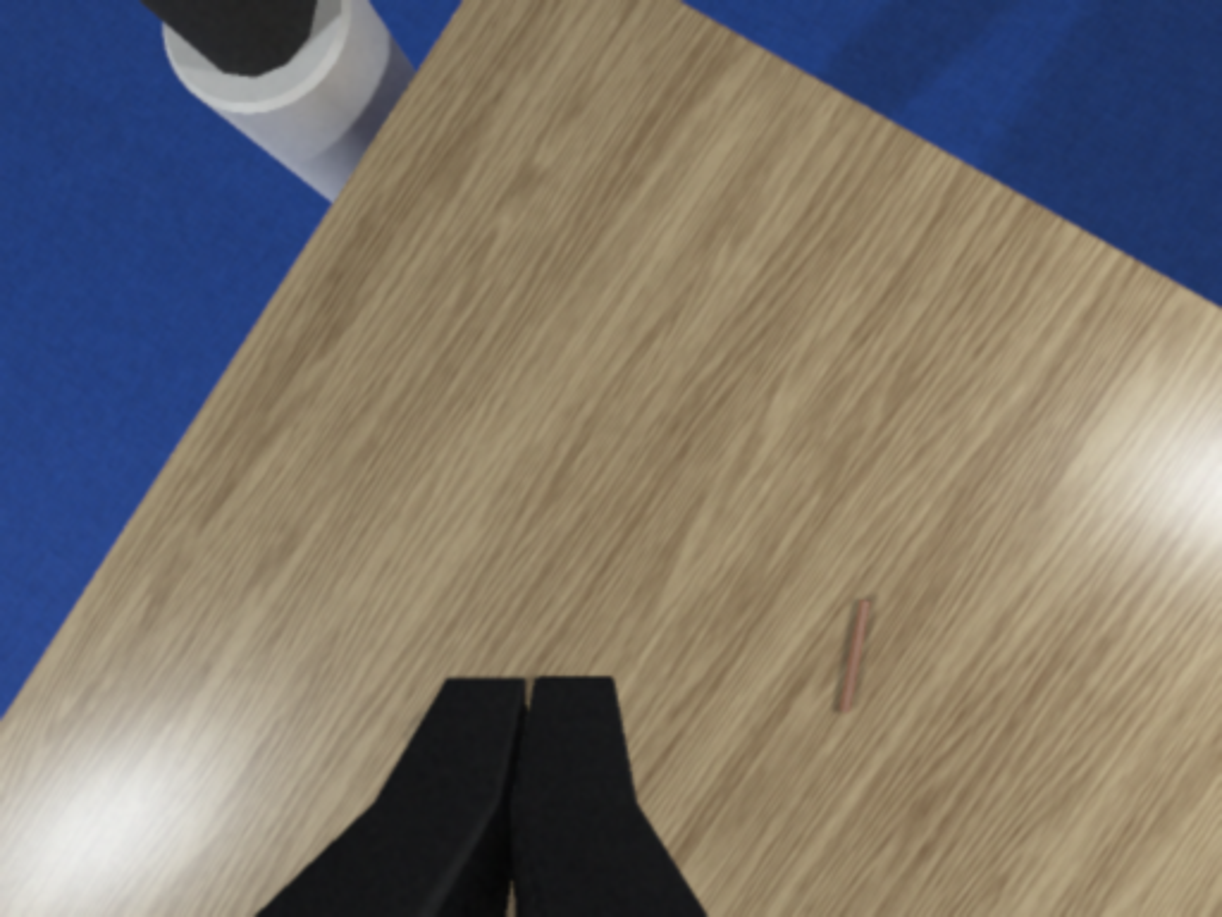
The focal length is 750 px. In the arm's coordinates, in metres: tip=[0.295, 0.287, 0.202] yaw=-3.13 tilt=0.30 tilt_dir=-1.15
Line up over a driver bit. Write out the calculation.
Driver bit: pixel (855, 655)
Going straight down, the gripper lands at: (651, 561)
Offset right in the picture ≈ 0.084 m
Offset up in the picture ≈ -0.036 m
Picture right, in the arm's axes = (cos(yaw), sin(yaw)) = (cos(-3.13), sin(-3.13)) = (-1.000, -0.012)
Picture up, in the arm's axes = (-sin(yaw), cos(yaw)) = (0.012, -1.000)
Move = offset right × picture right + offset up × picture up = 0.084 × (-1.000, -0.012) + (-0.036) × (0.012, -1.000) = (-0.084, 0.035) m
Target = tip + move = (0.295, 0.287) + (-0.084, 0.035) = (0.211, 0.322) m
Length of the move = √((-0.084)² + 0.035²) = 0.091 m
Already lined up (within 0.02 m)? 0.091 ≥ 0.02, so no
